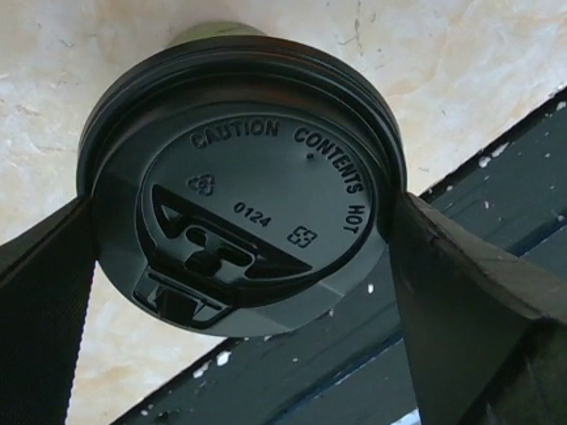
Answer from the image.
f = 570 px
Depth estimate for the black lid, please. Use mm. I'd estimate 137 mm.
Give me the width of the black lid, please. Use mm. About 83 mm across.
